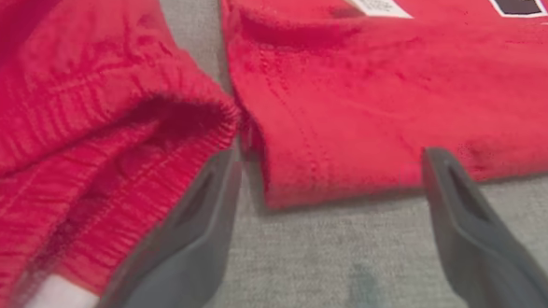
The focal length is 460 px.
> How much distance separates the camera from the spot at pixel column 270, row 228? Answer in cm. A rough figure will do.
I'd estimate 14 cm.
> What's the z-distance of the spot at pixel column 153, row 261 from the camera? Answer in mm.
Estimated at 80 mm.
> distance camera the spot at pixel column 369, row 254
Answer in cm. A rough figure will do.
The spot at pixel column 369, row 254 sits about 14 cm away.
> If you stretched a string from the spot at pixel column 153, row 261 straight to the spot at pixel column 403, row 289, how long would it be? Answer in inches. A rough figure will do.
Around 3 in, point to point.
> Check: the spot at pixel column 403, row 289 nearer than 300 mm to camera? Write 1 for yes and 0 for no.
1
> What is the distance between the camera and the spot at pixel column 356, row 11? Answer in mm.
About 190 mm.
